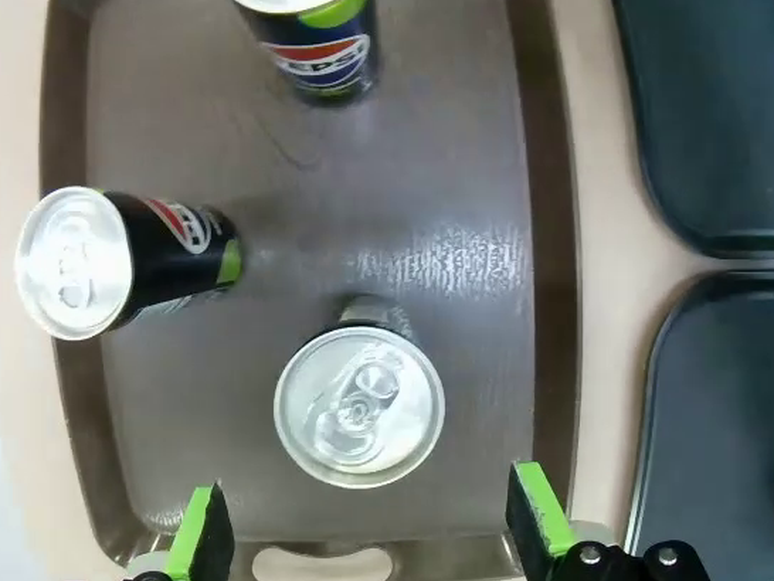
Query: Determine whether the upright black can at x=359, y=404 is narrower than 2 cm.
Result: No.
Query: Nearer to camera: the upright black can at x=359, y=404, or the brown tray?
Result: The upright black can.
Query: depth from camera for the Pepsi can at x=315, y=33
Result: 15.1 cm.
